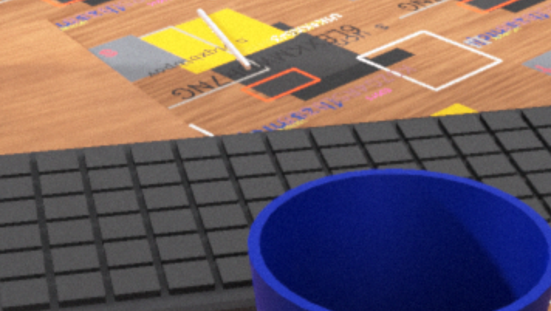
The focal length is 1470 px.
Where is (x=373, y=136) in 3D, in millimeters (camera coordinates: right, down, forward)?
(41, -8, 616)

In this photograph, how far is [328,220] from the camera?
1.358ft

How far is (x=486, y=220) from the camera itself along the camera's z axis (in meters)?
0.41

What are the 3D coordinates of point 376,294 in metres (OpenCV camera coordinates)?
(0.030, 0.041, 0.427)

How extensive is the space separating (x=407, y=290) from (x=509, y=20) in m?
0.38

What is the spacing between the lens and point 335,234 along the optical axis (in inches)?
16.40

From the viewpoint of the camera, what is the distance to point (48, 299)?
50.6 centimetres

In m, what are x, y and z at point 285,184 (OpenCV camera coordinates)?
(0.004, 0.012, 0.585)

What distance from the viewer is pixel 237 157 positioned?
600 millimetres

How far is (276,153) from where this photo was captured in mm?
602

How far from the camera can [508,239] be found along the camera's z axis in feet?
1.32

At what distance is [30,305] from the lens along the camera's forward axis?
0.50 metres

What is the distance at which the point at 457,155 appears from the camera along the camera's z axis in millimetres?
608
